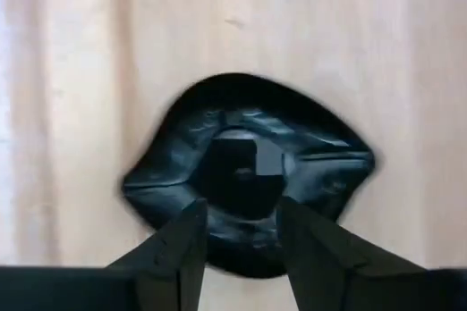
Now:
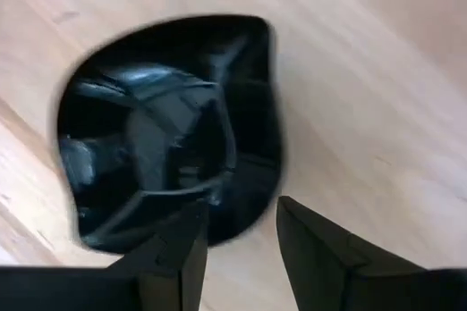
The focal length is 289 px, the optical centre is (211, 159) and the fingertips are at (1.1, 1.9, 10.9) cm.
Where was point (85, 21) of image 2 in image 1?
[245, 37]
